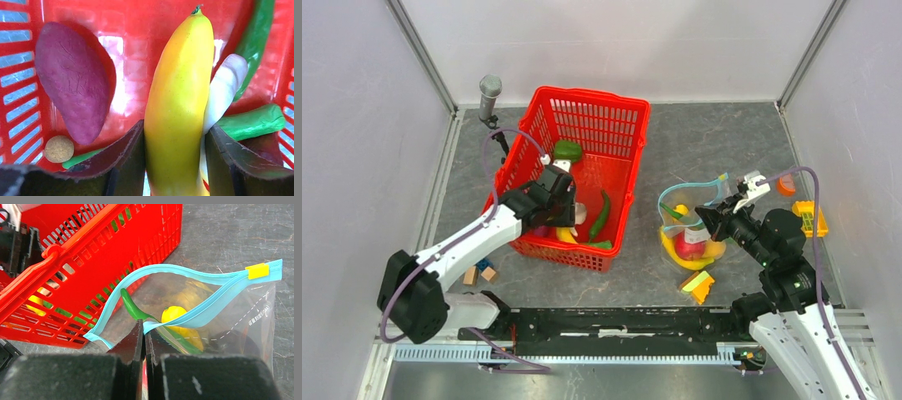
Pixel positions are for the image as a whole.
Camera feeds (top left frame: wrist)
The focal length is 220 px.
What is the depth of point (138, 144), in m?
0.11
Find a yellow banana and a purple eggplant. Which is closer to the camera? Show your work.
Yellow banana: at (178, 101), depth ≈ 11.4 cm
Purple eggplant: at (73, 78), depth ≈ 18.2 cm
Depths: 11.4 < 18.2
Answer: yellow banana
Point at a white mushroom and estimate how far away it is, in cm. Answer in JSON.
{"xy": [224, 89], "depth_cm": 13.1}
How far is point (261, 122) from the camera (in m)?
0.22
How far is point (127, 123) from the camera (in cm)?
24.0
